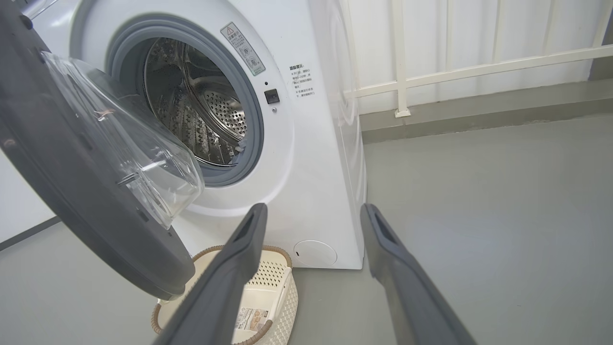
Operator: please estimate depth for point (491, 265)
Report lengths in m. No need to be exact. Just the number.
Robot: 0.50
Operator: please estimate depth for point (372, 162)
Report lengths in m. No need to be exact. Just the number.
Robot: 1.02
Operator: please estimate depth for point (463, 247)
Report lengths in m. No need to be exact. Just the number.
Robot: 0.56
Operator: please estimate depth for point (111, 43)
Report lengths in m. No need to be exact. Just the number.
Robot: 0.39
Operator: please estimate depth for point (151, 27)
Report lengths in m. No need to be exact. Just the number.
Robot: 0.36
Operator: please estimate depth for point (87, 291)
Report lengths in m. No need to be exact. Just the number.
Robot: 0.77
